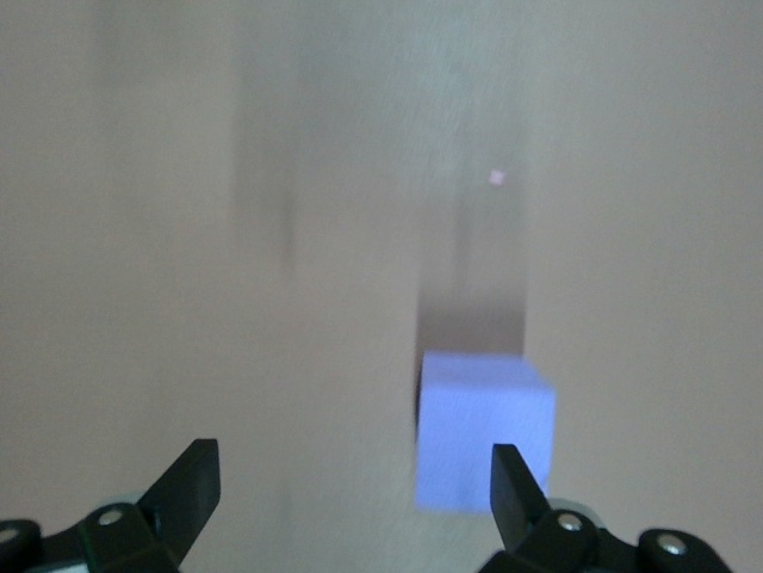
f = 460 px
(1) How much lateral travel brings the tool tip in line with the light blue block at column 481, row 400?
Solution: I'd say 53 millimetres right.
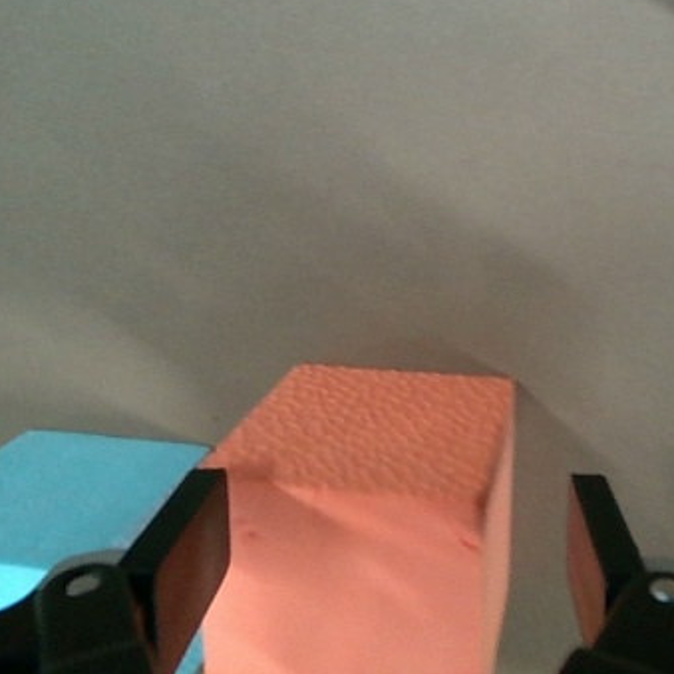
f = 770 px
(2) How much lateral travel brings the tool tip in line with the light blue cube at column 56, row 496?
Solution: I'd say 91 millimetres left.
